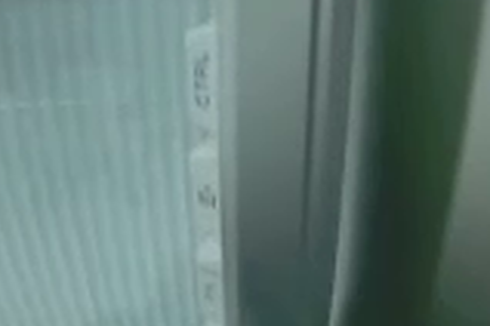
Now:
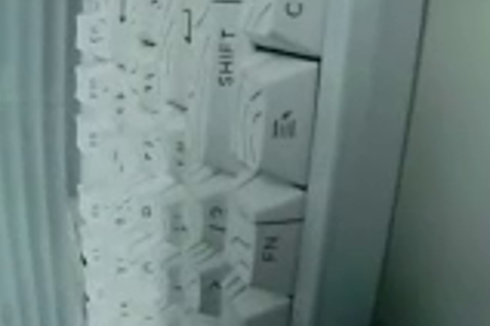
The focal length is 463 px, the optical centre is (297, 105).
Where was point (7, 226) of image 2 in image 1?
[184, 205]
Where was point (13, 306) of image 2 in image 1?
[185, 277]
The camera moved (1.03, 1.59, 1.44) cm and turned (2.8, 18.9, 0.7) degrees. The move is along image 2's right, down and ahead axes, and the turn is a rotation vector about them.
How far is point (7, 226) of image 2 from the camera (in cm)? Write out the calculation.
Match in image 1: (184, 205)
Lens distortion: too large to triangulate
Estimated depth ≈ 40.7 cm
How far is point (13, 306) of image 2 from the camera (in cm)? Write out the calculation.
Match in image 1: (185, 277)
Lens distortion: too large to triangulate
Estimated depth ≈ 42.9 cm
